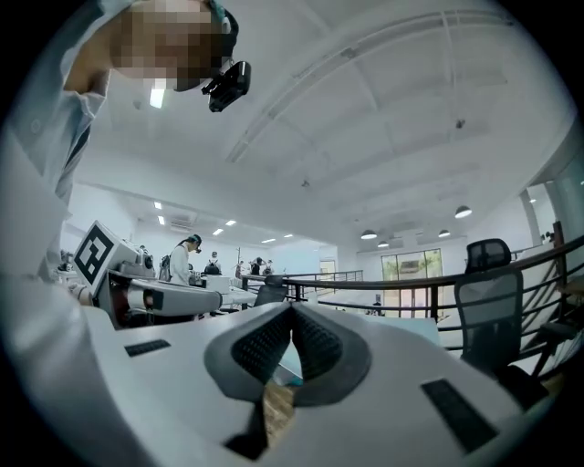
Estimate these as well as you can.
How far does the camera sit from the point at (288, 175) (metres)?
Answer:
3.565 metres
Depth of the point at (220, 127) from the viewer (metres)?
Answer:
1.847 metres
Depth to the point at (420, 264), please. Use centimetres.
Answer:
487.3 centimetres
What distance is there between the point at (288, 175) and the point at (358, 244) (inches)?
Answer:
194.0 inches
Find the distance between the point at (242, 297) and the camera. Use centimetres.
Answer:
167.6 centimetres
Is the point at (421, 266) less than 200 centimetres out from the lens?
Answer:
no
